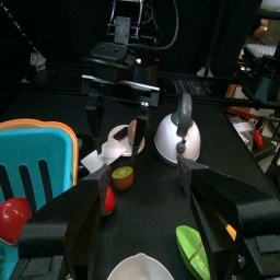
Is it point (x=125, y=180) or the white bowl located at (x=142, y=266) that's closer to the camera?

the white bowl located at (x=142, y=266)

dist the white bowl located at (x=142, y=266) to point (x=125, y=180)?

It comes to 14.9 cm.

